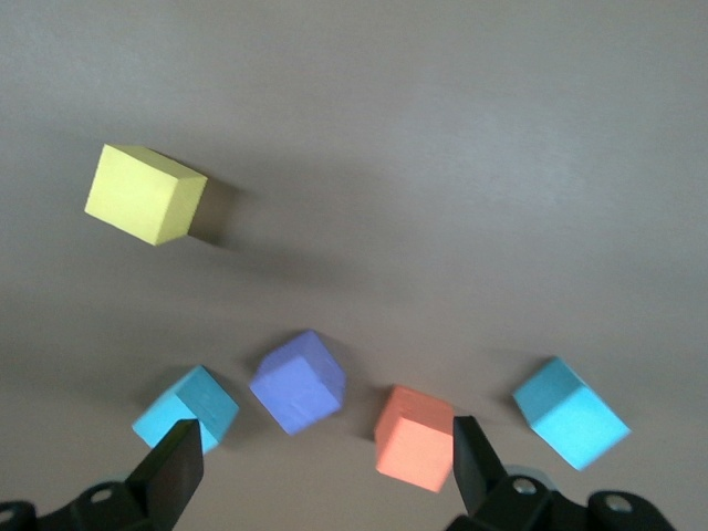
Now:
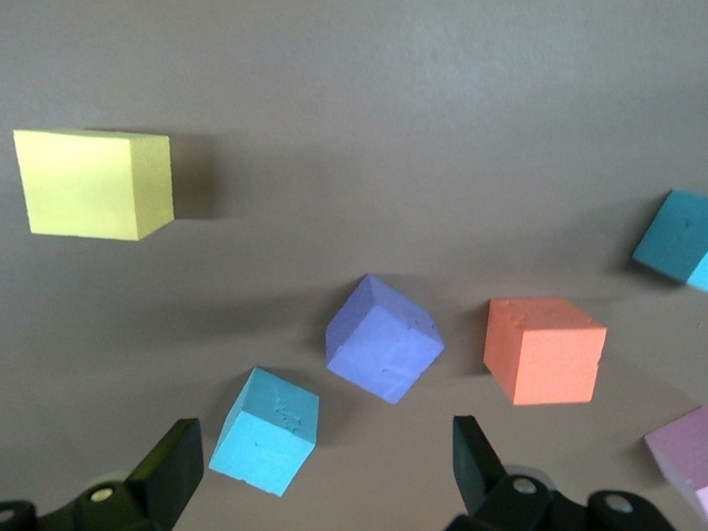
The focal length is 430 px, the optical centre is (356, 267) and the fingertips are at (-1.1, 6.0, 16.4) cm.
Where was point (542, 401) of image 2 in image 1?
[397, 476]
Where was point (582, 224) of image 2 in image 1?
[484, 356]
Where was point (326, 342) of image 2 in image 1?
[259, 368]
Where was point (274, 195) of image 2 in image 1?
[265, 246]
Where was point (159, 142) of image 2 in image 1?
[199, 181]
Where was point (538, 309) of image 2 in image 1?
[425, 406]
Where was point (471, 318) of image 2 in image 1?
[376, 393]
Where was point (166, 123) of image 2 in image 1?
[209, 167]
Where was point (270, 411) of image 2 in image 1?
[195, 403]
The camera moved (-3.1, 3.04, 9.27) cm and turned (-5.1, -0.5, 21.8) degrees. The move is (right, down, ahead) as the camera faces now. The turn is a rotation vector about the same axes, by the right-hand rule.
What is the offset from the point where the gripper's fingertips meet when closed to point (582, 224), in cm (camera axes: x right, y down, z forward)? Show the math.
Same point in image 1: (484, 356)
Lens distortion: small
Without the rotation = (484, 356) rotated by (5.1, 0.5, -21.8) degrees = (503, 264)
Shift in x = 503 - 582 = -79 px
Pixels from centre = 503 - 356 = 147 px
Depth = (focal length · move right - pixels from centre · move ahead) / shift = (430 · (-3.1) - 147 · 9.27) / (-79) = (-1333 - 1362.69) / (-79) = -2695.69 / (-79) = 34.1 cm
Right of the camera ≈ 18.1 cm
Down from the camera ≈ -3.5 cm
Offset = (right, down, depth) - fingertips = (18.1, -3.5, 34.1) - (-1.1, 6.0, 16.4) = (19.2, -9.5, 17.7) cm
If I closed now, would that point be between the fingertips? no
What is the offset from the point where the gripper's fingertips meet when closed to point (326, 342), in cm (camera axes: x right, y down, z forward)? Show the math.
Same point in image 1: (259, 368)
Lens distortion: small
Without the rotation = (259, 368) rotated by (5.1, 0.5, -21.8) degrees = (301, 356)
Shift in x = 301 - 326 = -25 px
Pixels from centre = 301 - 356 = -55 px
Depth = (focal length · move right - pixels from centre · move ahead) / shift = (430 · (-3.1) - (-55) · 9.27) / (-25) = (-1333 - (-509.85)) / (-25) = -823.15 / (-25) = 32.9 cm
Right of the camera = (x - centre x) · depth / focal length = (326 - 356) · 32.9 / 430 = -2.3 cm
Down from the camera = (y - centre y) · depth / focal length = (342 - 267) · 32.9 / 430 = 5.7 cm
Offset = (right, down, depth) - fingertips = (-2.3, 5.7, 32.9) - (-1.1, 6.0, 16.4) = (-1.2, -0.3, 16.5) cm
If I closed now, would that point be between the fingertips? no
